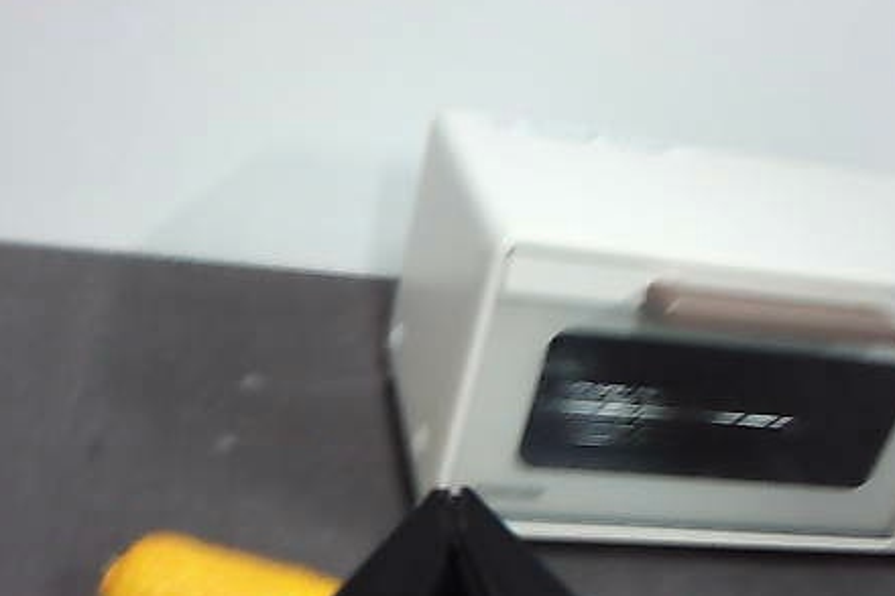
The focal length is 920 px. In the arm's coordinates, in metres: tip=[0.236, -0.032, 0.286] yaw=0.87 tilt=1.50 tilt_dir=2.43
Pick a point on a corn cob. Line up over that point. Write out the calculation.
Corn cob: pixel (200, 594)
Where the gripper would land: below the picture
Error right in the picture ≈ -0.071 m
Error up in the picture ≈ 0.235 m
Picture right, in the arm's axes = (cos(yaw), sin(yaw)) = (cos(0.87), sin(0.87)) = (0.645, 0.764)
Picture up, in the arm's axes = (-sin(yaw), cos(yaw)) = (-0.764, 0.645)
Move = error right × picture right + error up × picture up = -0.071 × (0.645, 0.764) + 0.235 × (-0.764, 0.645) = (-0.225, 0.097) m
Target = tip + move = (0.236, -0.032) + (-0.225, 0.097) = (0.011, 0.065) m
Distance to move = √((-0.225)² + 0.097²) = 0.245 m
Lined up already (within 0.02 m)? 0.245 ≥ 0.02, so no
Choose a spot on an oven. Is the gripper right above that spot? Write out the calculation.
Oven: pixel (476, 332)
Where the gripper would land: below the picture
Error right in the picture ≈ 0.035 m
Error up in the picture ≈ 0.316 m
Picture right, in the arm's axes = (cos(yaw), sin(yaw)) = (cos(0.87), sin(0.87)) = (0.645, 0.764)
Picture up, in the arm's axes = (-sin(yaw), cos(yaw)) = (-0.764, 0.645)
Move = error right × picture right + error up × picture up = 0.035 × (0.645, 0.764) + 0.316 × (-0.764, 0.645) = (-0.219, 0.231) m
Target = tip + move = (0.236, -0.032) + (-0.219, 0.231) = (0.017, 0.199) m
Distance to move = √((-0.219)² + 0.231²) = 0.318 m
Lined up (within 0.02 m)? 0.318 ≥ 0.02, so no
